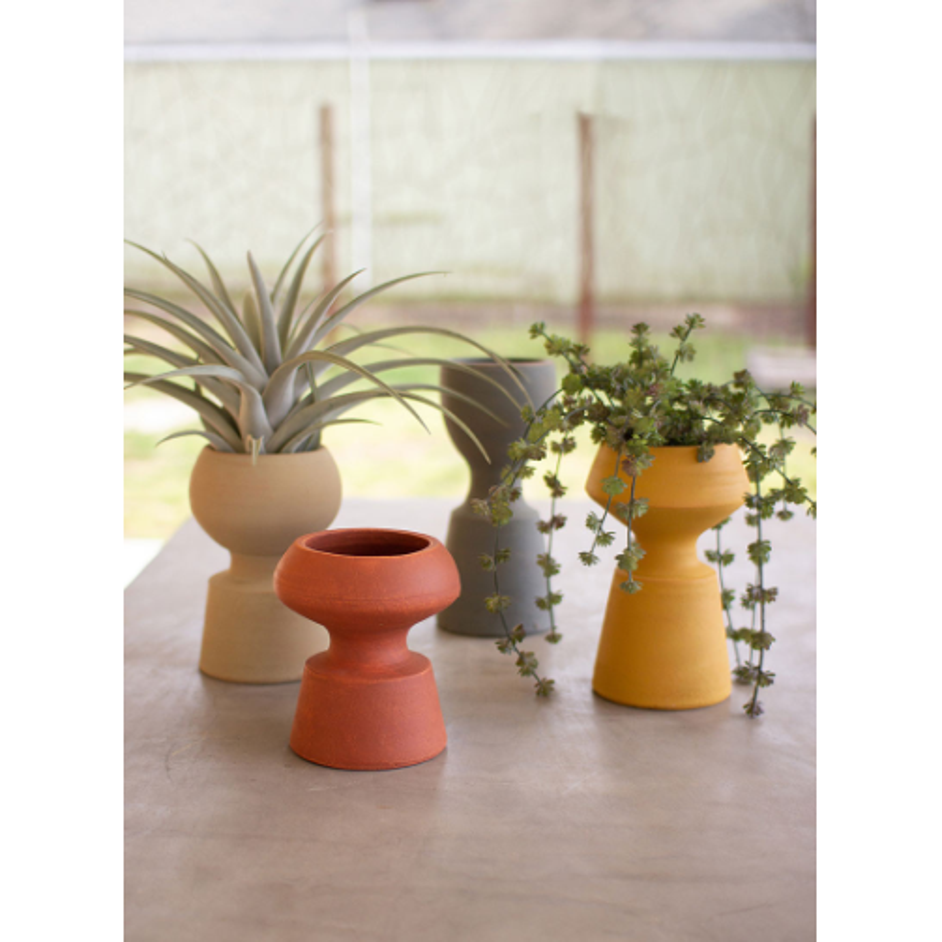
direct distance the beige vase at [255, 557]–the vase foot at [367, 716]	0.2 m
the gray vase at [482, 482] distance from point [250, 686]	0.3 m
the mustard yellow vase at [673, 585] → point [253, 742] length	0.3 m
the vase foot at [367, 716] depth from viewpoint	1.1 m
